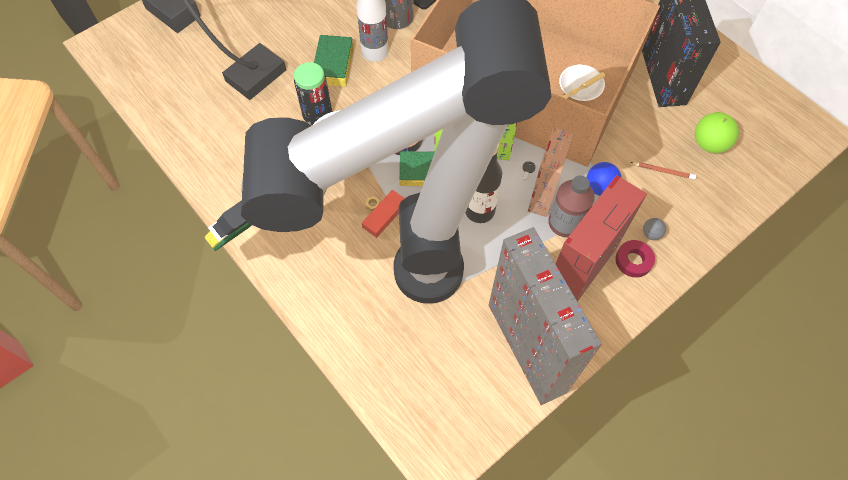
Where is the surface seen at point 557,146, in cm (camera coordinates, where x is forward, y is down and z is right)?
(127.5, -16.6, 23.7)

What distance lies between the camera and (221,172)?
4.729 ft

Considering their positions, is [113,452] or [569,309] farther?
[113,452]

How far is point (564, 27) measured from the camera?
157.4cm

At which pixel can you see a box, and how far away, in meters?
(598, 234), 1.142 meters

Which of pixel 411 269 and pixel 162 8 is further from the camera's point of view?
pixel 162 8

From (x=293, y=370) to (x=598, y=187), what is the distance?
0.958m

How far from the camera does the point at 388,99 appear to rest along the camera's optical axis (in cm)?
82.0

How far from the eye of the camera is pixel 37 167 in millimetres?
2160

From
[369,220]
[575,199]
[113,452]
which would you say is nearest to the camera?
[575,199]

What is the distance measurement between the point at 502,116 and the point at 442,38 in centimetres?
77.9

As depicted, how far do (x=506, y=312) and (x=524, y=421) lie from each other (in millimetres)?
190

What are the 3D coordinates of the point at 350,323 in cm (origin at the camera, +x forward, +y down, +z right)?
(130.0, 15.1, -13.3)

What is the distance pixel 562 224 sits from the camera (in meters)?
1.339

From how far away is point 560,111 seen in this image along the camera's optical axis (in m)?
1.344

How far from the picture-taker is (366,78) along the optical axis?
1.548 metres

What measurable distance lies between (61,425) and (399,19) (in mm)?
1313

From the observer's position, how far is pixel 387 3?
5.047 feet
